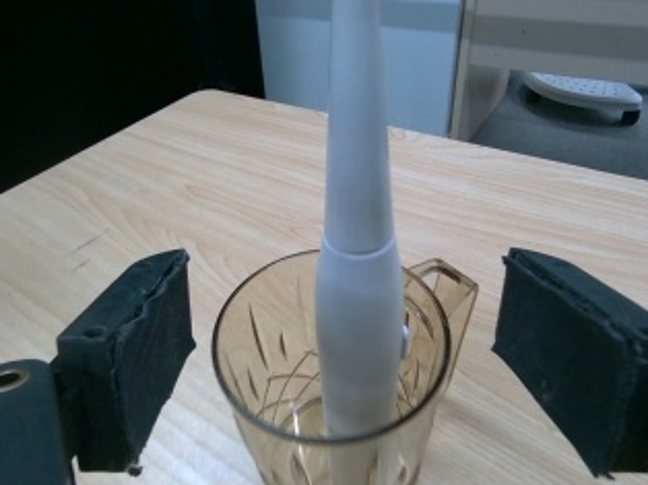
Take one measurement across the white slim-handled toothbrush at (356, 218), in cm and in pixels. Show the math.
Real size ≈ 1.5 cm
Opposite edges: (325, 218), (393, 218)
Apparent size = 393 - 325 = 68 px
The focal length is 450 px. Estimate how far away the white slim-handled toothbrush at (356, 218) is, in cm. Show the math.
Depth = focal length * real size / apparent size = 450 * 1.5 / 68 = 9.9 cm
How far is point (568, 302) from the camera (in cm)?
7.7
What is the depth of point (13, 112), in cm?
110.1
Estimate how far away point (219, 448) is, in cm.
22.1
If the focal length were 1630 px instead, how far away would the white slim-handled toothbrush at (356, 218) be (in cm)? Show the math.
Depth = focal length * real size / apparent size = 1630 * 1.5 / 68 = 36.0 cm
